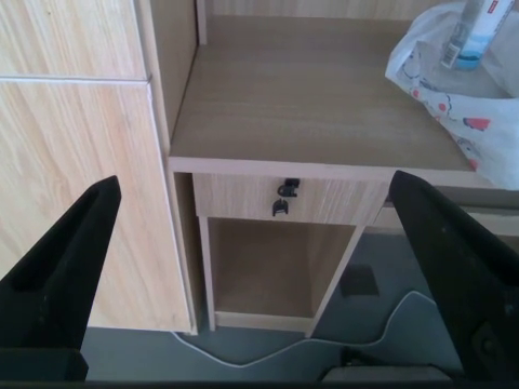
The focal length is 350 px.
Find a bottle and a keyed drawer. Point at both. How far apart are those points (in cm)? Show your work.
Bottle: pixel (483, 15), depth: about 49.2 cm
Keyed drawer: pixel (332, 201), depth: about 55.0 cm
Gap in the image plane: about 33.0 cm
Depth gap = 55.0 - 49.2 = 5.8 cm
Straight-line distance = sqrt(gap in the image plane^2 + depth gap^2) = sqrt(33.0^2 + 5.8^2) = 33.5 cm
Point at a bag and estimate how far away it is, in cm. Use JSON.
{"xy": [497, 104], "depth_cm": 40.9}
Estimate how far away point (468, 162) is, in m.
0.48
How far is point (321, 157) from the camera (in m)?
0.49
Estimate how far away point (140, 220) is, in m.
0.60
